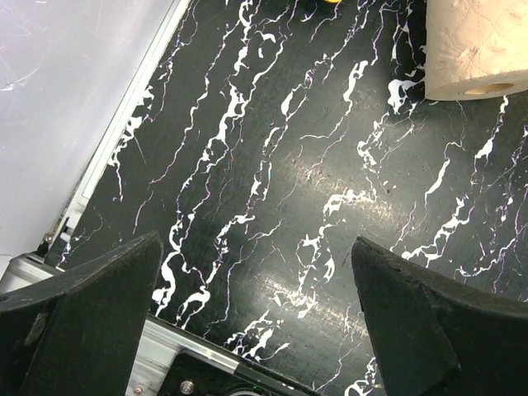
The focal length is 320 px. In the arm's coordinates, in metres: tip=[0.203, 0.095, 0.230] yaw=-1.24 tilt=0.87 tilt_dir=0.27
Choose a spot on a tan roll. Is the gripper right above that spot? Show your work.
Tan roll: pixel (477, 37)
Where the gripper would land: (243, 215)
Gap right in the picture ≈ 0.205 m
Gap up in the picture ≈ 0.164 m
Picture right, in the arm's axes = (cos(yaw), sin(yaw)) = (cos(-1.24), sin(-1.24)) = (0.325, -0.946)
Picture up, in the arm's axes = (-sin(yaw), cos(yaw)) = (0.946, 0.325)
Move = gap right · picture right + gap up · picture up = 0.205 · (0.325, -0.946) + 0.164 · (0.946, 0.325) = (0.222, -0.141) m
Target = tip + move = (0.203, 0.095) + (0.222, -0.141) = (0.425, -0.046) m
Length of the move = √(0.222² + (-0.141)²) = 0.263 m
Lined up (within 0.02 m)? 0.263 ≥ 0.02, so no
